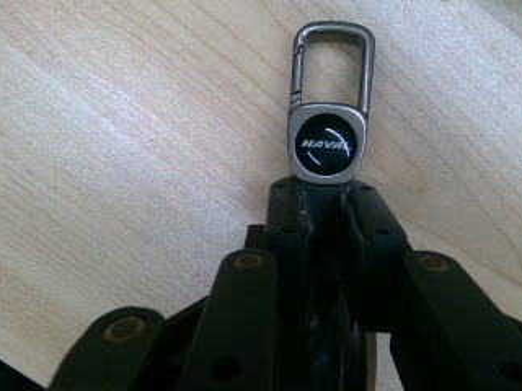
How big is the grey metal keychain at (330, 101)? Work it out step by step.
True size: about 3.7 cm
Edges: (324, 184), (336, 21)
Size in the image = sqrt((336 - 324)^2 + (184 - 21)^2) = 163 px
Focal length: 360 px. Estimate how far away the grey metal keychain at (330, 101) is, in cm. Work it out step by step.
Distance from the camera = focal length * true size / size in the image = 360 * 3.7 / 163 = 8.2 cm
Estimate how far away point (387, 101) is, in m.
0.102
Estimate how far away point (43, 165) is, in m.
0.107
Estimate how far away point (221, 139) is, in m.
0.105
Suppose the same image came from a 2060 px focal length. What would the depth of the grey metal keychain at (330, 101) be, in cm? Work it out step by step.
Distance from the camera = focal length * true size / size in the image = 2060 * 3.7 / 163 = 46.8 cm
